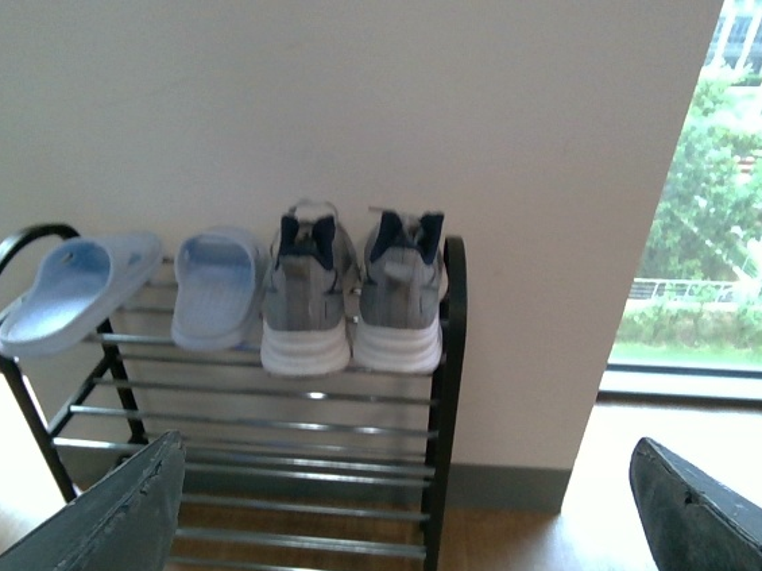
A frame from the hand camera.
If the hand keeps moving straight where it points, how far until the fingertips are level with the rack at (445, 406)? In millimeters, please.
Still 323 mm.
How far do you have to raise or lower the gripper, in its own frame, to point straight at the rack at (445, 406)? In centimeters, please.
It's 24.3 cm down.
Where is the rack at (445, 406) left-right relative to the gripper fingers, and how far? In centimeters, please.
About 6.6 cm to the right.
